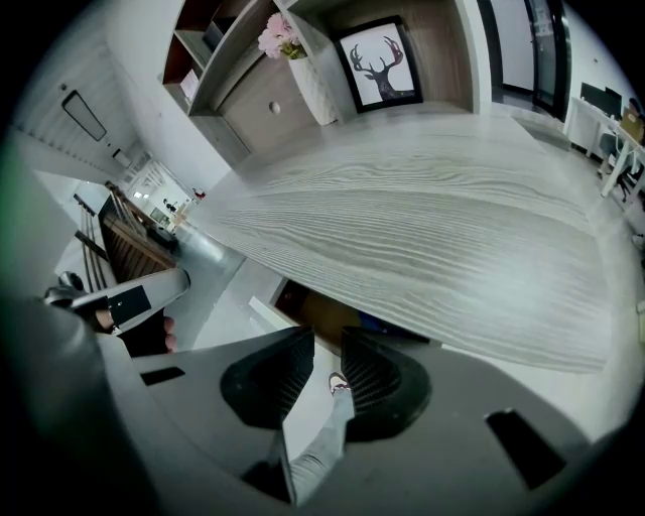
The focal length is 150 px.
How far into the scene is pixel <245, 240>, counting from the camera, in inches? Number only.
6.1

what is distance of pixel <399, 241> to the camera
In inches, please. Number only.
3.2

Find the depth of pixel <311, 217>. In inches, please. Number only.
4.9

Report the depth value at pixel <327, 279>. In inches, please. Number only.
3.4

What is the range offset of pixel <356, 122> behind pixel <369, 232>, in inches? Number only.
6.0

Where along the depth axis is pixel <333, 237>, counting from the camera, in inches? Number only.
4.0

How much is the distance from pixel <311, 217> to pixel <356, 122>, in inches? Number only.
10.6

